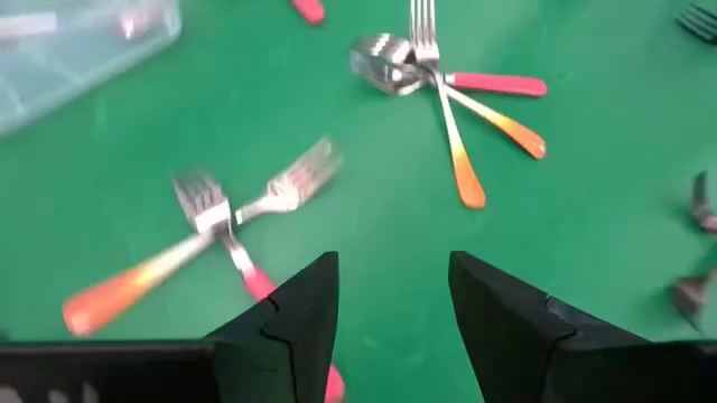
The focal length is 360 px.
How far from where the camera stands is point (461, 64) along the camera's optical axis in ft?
1.170

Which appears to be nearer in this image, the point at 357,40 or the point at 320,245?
the point at 320,245

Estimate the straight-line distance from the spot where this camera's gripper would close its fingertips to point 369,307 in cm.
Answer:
15.8

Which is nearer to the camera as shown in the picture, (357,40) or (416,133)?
(416,133)

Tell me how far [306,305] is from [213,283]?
0.657ft

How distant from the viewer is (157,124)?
0.280 metres

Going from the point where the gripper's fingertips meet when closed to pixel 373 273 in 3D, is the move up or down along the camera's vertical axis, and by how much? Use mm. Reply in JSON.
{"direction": "down", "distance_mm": 31}

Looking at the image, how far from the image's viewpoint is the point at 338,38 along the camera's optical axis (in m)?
0.342

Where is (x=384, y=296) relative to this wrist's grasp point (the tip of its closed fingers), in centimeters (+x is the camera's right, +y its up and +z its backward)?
(0.6, -4.7, -15.4)

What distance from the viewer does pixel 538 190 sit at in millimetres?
319

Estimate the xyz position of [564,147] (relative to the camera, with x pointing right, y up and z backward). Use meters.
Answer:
(0.191, 0.055, -0.342)

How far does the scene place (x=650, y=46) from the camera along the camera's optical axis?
0.418 m

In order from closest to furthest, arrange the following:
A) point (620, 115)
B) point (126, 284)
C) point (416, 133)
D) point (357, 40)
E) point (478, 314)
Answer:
1. point (478, 314)
2. point (126, 284)
3. point (416, 133)
4. point (357, 40)
5. point (620, 115)

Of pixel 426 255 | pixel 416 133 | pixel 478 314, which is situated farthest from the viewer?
pixel 416 133

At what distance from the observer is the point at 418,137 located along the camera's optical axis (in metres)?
0.317

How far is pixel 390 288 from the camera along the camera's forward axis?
0.266 m

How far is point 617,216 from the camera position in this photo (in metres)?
0.324

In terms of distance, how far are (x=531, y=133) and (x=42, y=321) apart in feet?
1.290

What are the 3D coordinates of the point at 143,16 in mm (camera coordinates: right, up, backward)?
(-172, 150, -284)

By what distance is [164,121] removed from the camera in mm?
282

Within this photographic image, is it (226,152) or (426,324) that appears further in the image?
(226,152)

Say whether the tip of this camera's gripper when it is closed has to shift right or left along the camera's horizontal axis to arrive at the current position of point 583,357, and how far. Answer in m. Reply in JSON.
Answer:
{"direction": "right", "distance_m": 0.022}

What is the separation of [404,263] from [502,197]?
0.351ft

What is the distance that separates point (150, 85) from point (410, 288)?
0.858 feet

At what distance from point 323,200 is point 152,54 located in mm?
192

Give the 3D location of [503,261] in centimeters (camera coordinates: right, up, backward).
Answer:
(11.3, -4.5, -28.8)

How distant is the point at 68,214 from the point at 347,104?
0.730 feet
